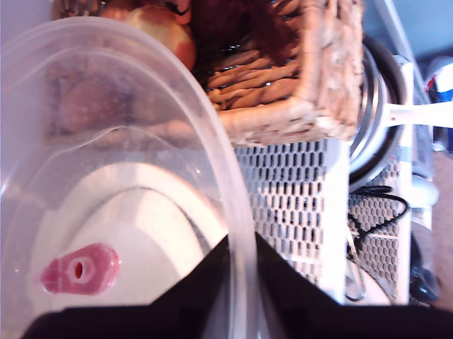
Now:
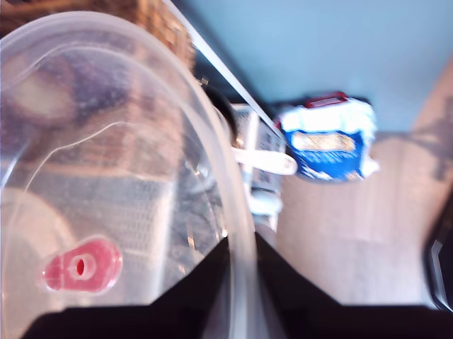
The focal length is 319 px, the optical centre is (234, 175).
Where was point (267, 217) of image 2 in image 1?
[420, 212]
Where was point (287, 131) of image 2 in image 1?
[441, 91]
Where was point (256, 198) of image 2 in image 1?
[414, 185]
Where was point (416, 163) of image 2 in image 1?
out of view
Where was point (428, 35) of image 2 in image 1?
out of view
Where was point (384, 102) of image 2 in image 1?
out of view
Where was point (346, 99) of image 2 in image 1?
out of view
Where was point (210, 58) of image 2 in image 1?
out of view
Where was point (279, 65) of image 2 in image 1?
out of view
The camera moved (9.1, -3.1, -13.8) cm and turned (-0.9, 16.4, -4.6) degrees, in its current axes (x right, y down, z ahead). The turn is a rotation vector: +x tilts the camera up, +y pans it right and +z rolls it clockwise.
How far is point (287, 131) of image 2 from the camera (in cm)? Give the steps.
In image 1: (441, 91)
Lens distortion: small
Without the rotation = (441, 91) rotated by (0.9, -16.4, 4.6) degrees = (335, 108)
Parallax in x = 335 - 287 = 48 px
Pixels from centre = 335 - 234 = 101 px
Depth = (focal length * move right - pixels from centre * move ahead) / parallax = (319 * 9.1 - 101 * (-13.8)) / 48 = (2902.9 - (-1393.8)) / 48 = 4296.7 / 48 = 89.5 cm
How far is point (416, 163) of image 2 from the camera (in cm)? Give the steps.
In image 1: out of view, so can't triangulate
Depth ~ 104.8 cm
